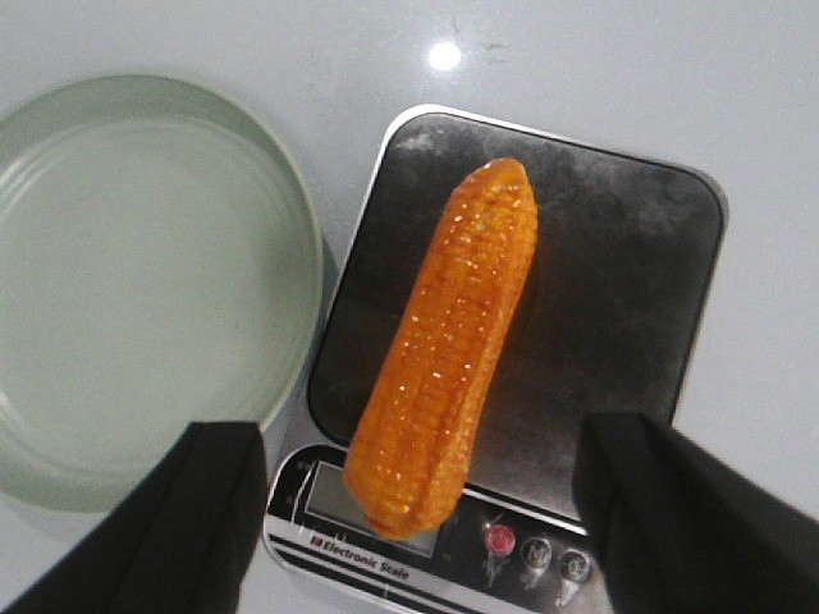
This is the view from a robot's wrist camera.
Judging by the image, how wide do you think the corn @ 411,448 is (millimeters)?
The span of the corn @ 411,448 from edge to edge is 36 millimeters.
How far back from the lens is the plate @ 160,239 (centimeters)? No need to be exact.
The camera is separated from the plate @ 160,239 by 30 centimeters.
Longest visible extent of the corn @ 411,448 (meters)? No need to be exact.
The longest visible dimension of the corn @ 411,448 is 0.14 meters.
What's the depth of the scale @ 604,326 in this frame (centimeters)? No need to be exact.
Seen from the camera, the scale @ 604,326 lies at a depth of 24 centimeters.
